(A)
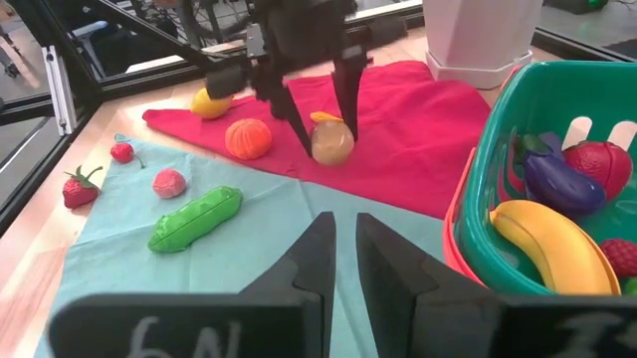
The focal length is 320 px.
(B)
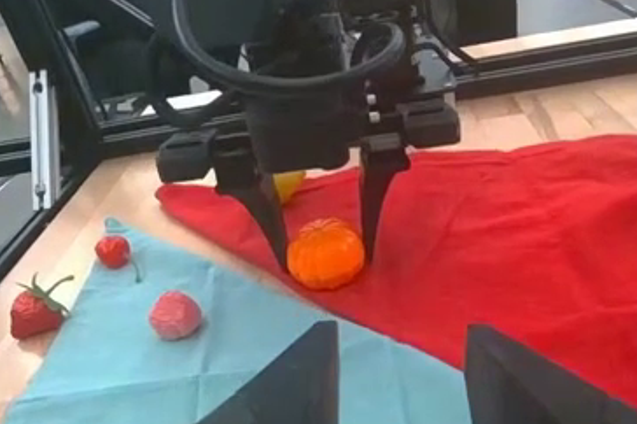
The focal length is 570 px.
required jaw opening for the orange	0.051 meters
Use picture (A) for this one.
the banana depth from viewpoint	0.198 meters
